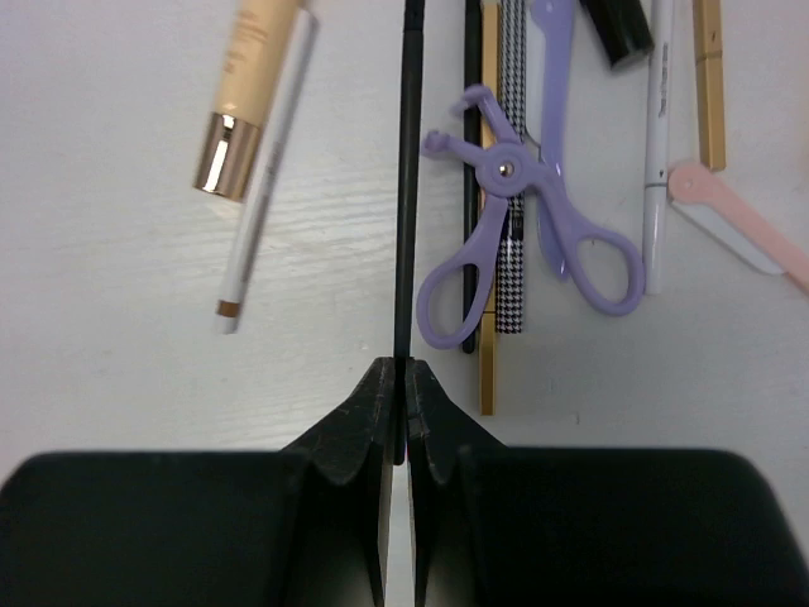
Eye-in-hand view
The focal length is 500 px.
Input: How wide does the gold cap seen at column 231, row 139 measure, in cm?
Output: 1.7cm
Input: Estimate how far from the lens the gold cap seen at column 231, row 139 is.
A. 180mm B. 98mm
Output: A
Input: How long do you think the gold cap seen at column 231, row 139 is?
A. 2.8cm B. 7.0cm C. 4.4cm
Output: A
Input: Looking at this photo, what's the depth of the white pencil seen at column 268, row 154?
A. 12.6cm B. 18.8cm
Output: B
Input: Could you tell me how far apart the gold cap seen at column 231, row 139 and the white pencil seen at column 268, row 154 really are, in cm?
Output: 1.4cm
